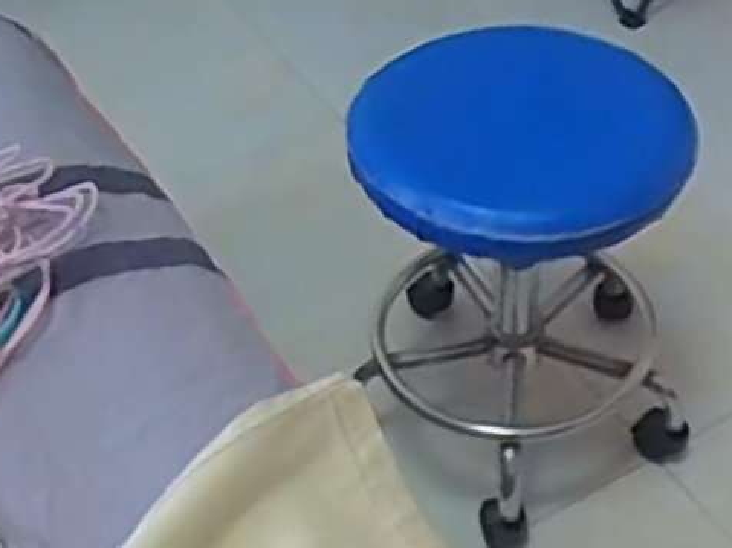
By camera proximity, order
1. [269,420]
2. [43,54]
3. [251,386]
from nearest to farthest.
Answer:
[269,420] < [251,386] < [43,54]

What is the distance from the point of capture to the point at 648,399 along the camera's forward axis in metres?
1.313

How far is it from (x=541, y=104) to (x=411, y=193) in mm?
174

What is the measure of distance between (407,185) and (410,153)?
1.63 inches

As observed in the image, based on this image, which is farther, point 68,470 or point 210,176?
point 210,176

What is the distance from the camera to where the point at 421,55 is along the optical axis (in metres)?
1.150

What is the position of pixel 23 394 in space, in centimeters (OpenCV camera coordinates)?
(-23.3, 8.2, 81.8)

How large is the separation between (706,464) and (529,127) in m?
0.471

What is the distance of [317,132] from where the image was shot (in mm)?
1860

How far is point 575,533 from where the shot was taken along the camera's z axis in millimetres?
1289

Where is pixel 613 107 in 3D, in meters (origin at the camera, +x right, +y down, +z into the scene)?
(0.234, -0.157, 1.107)

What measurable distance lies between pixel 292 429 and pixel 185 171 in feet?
3.020

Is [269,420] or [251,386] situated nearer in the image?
[269,420]

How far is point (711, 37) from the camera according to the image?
209.0 cm

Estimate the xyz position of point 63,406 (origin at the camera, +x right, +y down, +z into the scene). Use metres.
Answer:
(-0.205, 0.090, 0.813)

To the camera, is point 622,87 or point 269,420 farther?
point 622,87

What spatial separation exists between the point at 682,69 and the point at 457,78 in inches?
43.49

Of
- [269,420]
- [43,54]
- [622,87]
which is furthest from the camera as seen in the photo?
[43,54]

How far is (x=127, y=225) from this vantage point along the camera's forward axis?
0.963 m

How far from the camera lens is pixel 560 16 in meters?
2.197

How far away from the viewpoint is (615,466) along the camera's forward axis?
52.51 inches

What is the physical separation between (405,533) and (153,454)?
0.572 ft

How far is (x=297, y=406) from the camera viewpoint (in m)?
0.764
